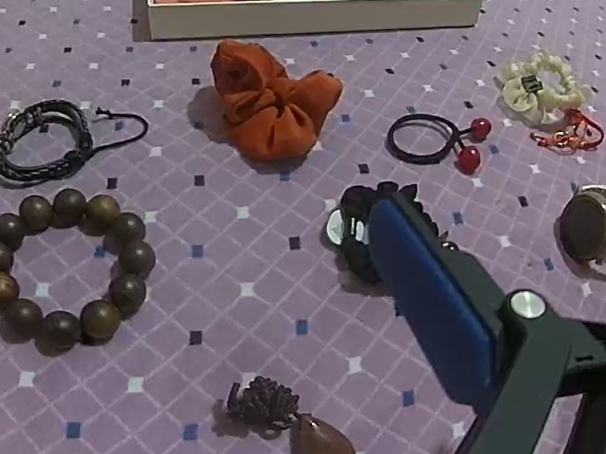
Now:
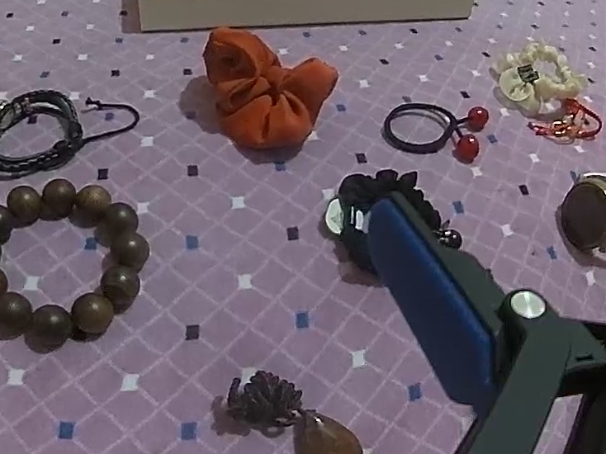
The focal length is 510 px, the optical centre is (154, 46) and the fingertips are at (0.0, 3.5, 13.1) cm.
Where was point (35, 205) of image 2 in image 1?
[46, 214]
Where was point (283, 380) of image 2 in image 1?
[280, 385]
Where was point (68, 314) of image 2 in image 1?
[76, 319]
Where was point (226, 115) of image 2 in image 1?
[233, 127]
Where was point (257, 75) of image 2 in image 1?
[263, 87]
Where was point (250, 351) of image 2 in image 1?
[249, 356]
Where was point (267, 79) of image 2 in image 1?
[272, 91]
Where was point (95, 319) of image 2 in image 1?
[102, 325]
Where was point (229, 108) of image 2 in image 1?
[235, 120]
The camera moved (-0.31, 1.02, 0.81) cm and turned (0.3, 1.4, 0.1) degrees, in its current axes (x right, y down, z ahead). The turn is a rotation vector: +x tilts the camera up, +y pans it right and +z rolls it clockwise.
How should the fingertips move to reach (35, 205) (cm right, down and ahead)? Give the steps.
Match in image 1: (46, 214)
Lens distortion: too large to triangulate
Depth by eye ≈ 26.1 cm
Right of the camera ≈ -6.4 cm
Down from the camera ≈ 8.6 cm
Offset = (right, down, depth) − fingertips = (-6.4, 8.6, 26.1) − (0.0, 3.5, 13.1) = (-6.4, 5.1, 13.0) cm
Between the fingers? no
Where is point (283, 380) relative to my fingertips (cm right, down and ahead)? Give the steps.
Match in image 1: (280, 385)
Lens distortion: significant, but it mostly cancels in the depth
Without the rotation = (280, 385) rotated by (-0.3, -1.4, -0.1) degrees = (268, 387)
Disparity in x = 268 − 283 = -15 px
Pixels from centre = 268 − 154 = 114 px
Depth = (focal length × move right − pixels from centre × move ahead) / disparity = (510 × (-0.31) − 114 × 0.81) / (-15) = (-158.1 − 92.34) / (-15) = -250.44 / (-15) = 16.7 cm
Right of the camera ≈ 5.2 cm
Down from the camera ≈ 13.4 cm
Offset = (right, down, depth) − fingertips = (5.2, 13.4, 16.7) − (0.0, 3.5, 13.1) = (5.2, 9.9, 3.6) cm
Between the fingers? no
